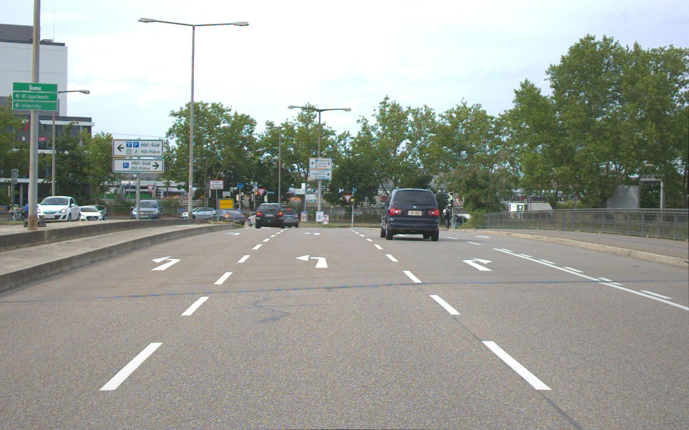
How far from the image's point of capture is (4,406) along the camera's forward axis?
8.84 m

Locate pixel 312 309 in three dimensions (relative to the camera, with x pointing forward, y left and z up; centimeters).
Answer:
(1606, 40, -128)

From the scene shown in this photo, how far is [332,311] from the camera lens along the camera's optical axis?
618 inches

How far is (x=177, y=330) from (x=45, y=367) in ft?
9.48

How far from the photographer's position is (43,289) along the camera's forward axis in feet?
63.0

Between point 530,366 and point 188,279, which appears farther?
point 188,279

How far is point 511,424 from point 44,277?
1411 centimetres

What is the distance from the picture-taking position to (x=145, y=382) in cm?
993

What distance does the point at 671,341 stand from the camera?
13138mm

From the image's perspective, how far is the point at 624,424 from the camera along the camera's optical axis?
326 inches

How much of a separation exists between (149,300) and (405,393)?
337 inches

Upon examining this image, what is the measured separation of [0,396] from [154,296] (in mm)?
8780

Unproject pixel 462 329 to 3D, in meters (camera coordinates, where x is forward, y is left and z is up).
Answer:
(13.79, -1.35, -1.33)

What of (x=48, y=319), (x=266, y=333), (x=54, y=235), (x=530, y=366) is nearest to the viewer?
(x=530, y=366)

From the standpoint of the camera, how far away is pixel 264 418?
8440 millimetres

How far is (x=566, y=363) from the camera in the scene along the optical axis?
11.2m

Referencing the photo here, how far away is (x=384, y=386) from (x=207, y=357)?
87.4 inches

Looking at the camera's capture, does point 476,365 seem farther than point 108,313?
No

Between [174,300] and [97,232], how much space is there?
51.7ft

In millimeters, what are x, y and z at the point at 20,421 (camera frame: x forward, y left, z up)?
(8311, 2176, -1417)

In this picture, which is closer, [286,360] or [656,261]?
[286,360]

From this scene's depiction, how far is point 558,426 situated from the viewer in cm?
830

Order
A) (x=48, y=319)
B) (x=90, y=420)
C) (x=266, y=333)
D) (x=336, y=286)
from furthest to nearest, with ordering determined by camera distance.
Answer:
(x=336, y=286)
(x=48, y=319)
(x=266, y=333)
(x=90, y=420)
